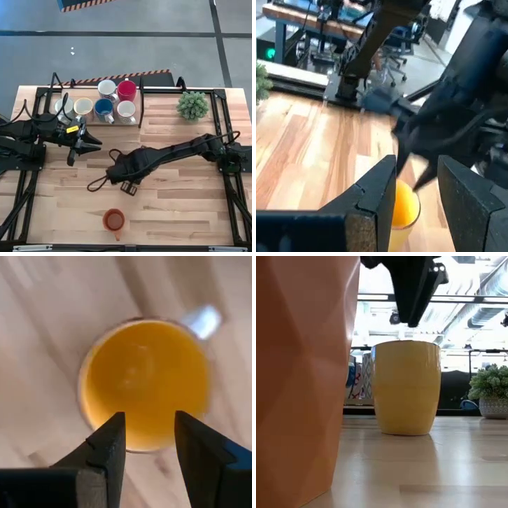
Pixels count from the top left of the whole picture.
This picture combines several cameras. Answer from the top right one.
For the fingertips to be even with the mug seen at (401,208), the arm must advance 17.5 centimetres.
